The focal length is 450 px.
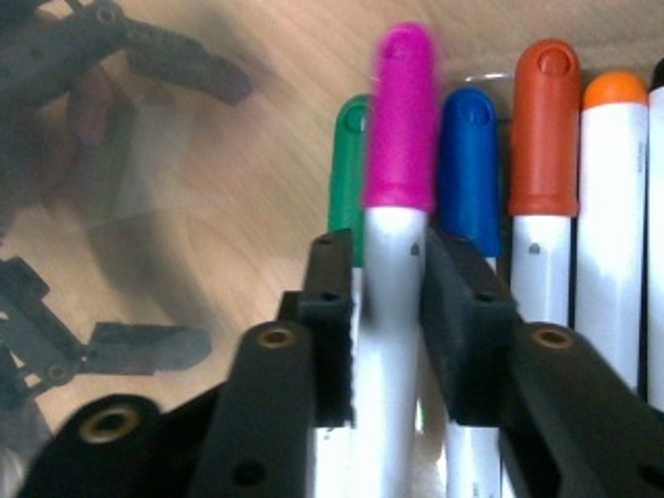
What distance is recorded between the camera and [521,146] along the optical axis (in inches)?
4.66

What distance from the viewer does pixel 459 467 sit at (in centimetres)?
10.3

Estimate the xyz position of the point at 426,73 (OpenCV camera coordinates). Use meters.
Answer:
(0.021, -0.039, 0.100)

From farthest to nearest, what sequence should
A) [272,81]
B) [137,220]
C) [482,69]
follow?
[137,220]
[272,81]
[482,69]

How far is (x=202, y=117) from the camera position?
18.5 centimetres

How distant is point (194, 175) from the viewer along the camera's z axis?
0.614ft

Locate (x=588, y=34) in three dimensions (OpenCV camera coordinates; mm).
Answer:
(74, -62, 128)

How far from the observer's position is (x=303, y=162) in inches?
6.56

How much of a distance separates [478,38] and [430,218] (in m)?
0.071

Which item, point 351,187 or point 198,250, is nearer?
point 351,187

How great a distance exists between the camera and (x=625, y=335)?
110 mm

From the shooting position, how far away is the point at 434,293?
0.293ft

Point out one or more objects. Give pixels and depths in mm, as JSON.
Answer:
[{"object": "magenta-capped marker", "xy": [401, 123], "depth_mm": 97}]

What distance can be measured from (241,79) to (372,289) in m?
0.118

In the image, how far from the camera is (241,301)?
0.179 meters

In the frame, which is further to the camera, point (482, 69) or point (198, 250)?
point (198, 250)

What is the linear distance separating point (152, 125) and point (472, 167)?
5.48 inches

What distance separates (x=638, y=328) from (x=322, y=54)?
0.131m
